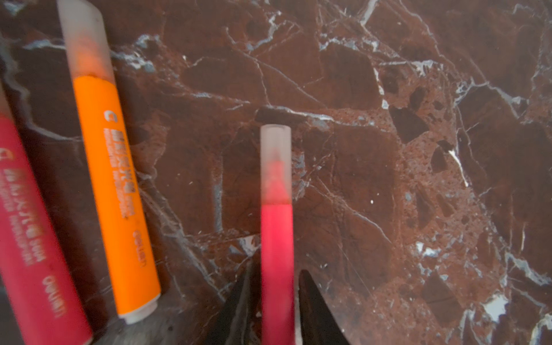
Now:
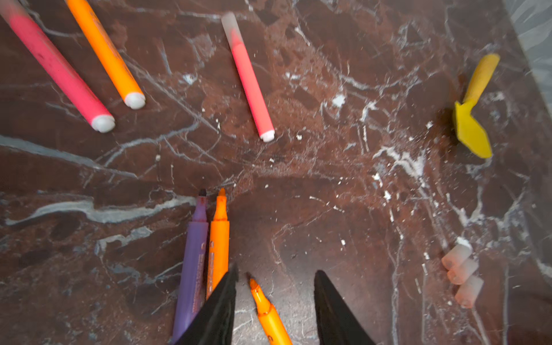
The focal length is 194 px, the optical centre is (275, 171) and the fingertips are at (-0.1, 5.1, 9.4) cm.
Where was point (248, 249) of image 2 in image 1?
out of view
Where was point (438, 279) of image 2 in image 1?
out of view
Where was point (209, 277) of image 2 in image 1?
out of view
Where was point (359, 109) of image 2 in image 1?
[527, 328]
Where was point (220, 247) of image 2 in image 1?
out of view
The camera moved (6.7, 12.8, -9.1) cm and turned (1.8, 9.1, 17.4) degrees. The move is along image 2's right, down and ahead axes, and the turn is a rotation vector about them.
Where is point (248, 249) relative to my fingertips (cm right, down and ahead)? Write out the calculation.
In image 1: out of view, so can't triangulate
Depth by eye ~ 17.2 cm
Right of the camera ~ -2.3 cm
Down from the camera ~ 6.5 cm
From the fingertips = (right, down, depth) - fingertips = (-2.3, 6.5, 17.2) - (-0.1, 5.1, 9.4) = (-2.2, 1.4, 7.8) cm
If I closed now, would that point be between the fingertips? no
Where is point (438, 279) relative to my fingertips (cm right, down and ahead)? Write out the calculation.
In image 1: out of view, so can't triangulate
Depth by eye ~ 23.1 cm
Right of the camera ~ 19.5 cm
Down from the camera ~ 12.0 cm
From the fingertips = (right, down, depth) - fingertips = (19.5, 12.0, 23.1) - (-0.1, 5.1, 9.4) = (19.6, 6.9, 13.7) cm
If I closed now, would that point be between the fingertips? no
